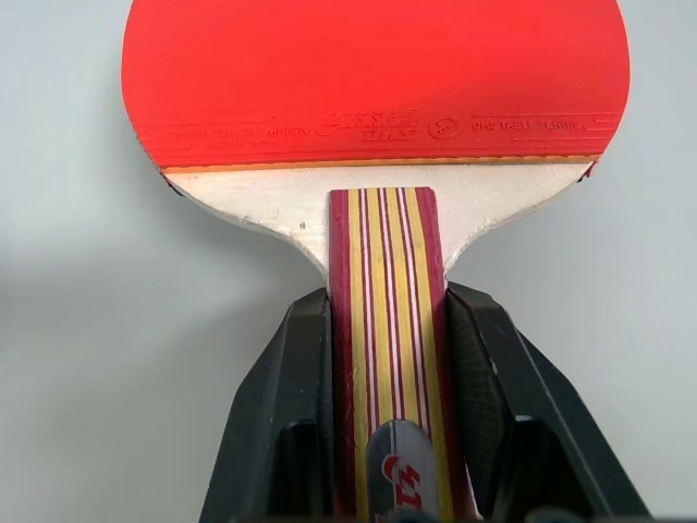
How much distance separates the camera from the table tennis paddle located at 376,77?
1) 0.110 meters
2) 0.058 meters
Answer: 1
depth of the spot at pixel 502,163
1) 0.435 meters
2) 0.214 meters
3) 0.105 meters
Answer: 3
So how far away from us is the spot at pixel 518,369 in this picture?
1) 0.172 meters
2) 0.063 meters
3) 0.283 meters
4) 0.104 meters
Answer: 2
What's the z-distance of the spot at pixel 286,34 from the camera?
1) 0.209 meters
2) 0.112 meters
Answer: 2
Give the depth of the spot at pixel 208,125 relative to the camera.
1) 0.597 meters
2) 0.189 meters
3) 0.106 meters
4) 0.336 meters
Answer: 3
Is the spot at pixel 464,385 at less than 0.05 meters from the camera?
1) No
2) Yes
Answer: 1
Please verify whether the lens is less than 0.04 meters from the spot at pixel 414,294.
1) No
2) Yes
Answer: 1
